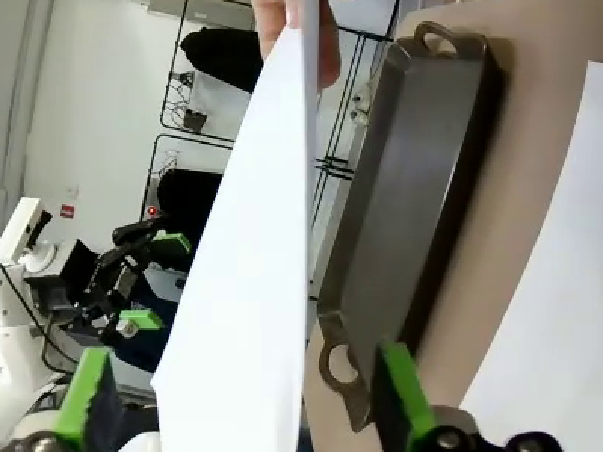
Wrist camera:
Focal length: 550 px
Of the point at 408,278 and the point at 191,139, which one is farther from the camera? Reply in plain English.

Comparing the point at 191,139 with the point at 408,278, the object at greater depth is the point at 191,139.

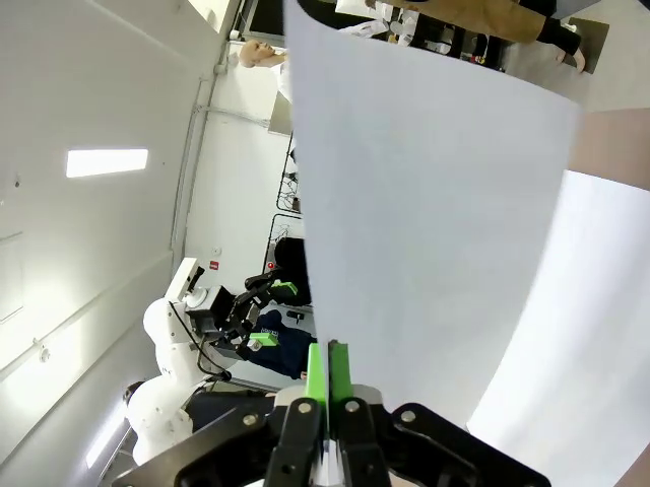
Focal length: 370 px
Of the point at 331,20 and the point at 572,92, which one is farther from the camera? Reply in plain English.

Comparing the point at 572,92 with the point at 331,20, the object at greater depth is the point at 331,20.

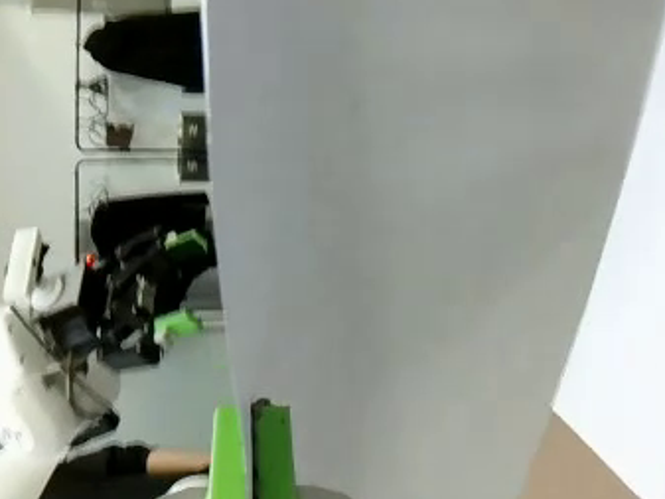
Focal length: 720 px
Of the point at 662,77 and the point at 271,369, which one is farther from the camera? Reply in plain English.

Comparing the point at 271,369 with the point at 662,77, the object at greater depth is the point at 662,77.

